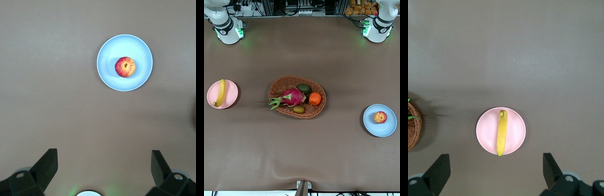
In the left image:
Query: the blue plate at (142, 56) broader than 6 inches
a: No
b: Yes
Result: b
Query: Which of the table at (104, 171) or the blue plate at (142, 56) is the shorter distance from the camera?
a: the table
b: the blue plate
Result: b
